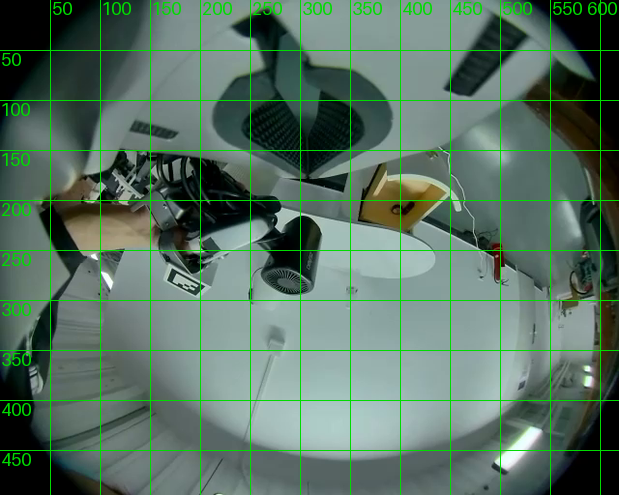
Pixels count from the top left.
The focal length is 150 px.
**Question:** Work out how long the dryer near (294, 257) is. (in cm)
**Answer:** 11.6 cm

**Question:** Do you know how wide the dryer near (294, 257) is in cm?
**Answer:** 6.6 cm

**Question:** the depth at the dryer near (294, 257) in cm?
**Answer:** 17.6 cm

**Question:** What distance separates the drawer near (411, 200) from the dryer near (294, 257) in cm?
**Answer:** 60.7 cm

